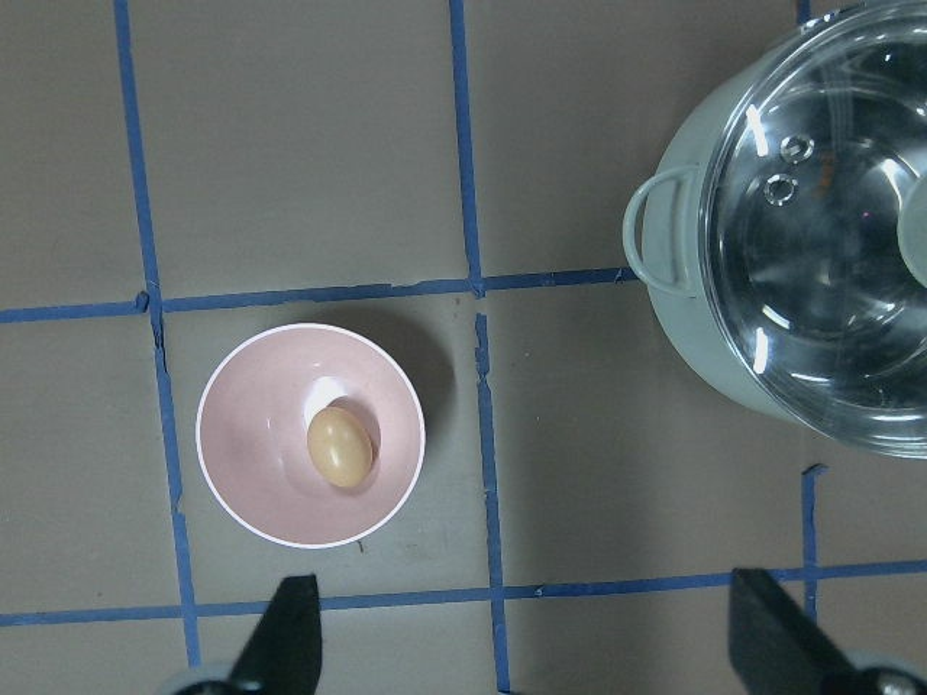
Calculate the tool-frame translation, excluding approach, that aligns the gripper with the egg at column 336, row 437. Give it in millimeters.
Left by 104 millimeters; down by 37 millimeters
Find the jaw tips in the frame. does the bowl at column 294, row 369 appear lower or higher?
Higher
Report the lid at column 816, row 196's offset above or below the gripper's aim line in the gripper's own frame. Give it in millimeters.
Up by 127 millimeters
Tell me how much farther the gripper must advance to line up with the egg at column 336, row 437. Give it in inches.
About 12.1 inches
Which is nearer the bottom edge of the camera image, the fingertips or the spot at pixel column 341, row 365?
The fingertips
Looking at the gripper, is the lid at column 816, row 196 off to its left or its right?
Right
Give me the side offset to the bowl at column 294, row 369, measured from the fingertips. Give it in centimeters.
Left by 13.9 centimeters
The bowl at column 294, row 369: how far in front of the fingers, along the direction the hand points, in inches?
About 13.1 inches
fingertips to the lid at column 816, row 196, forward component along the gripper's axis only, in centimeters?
About 28.3 centimeters
